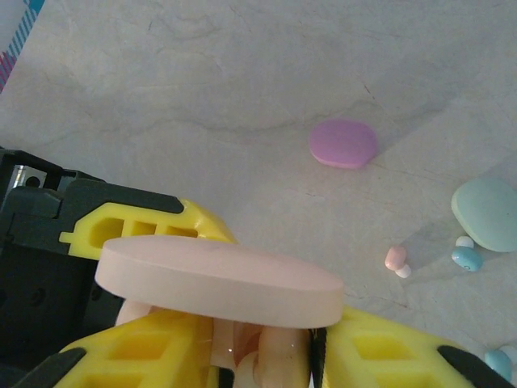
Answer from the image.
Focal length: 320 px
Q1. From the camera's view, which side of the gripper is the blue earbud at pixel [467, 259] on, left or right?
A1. Right.

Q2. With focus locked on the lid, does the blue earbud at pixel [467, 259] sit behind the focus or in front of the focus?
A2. Behind the focus.

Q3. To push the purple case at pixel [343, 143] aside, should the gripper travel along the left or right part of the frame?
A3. Right.

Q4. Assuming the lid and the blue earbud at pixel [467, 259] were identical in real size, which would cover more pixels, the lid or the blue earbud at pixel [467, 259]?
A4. The lid.

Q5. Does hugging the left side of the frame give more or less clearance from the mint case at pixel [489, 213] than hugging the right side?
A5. More.

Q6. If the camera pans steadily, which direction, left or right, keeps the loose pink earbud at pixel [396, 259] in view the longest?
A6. Right.

